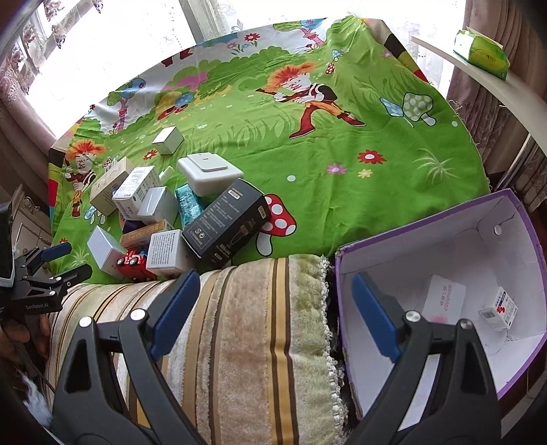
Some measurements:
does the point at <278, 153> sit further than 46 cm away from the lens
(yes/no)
No
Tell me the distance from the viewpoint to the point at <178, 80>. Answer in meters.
About 0.468 m
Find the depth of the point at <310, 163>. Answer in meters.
About 0.256 m
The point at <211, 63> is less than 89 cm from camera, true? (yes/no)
Yes
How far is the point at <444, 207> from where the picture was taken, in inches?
About 7.1 in
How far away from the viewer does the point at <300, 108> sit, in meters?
About 0.330 m
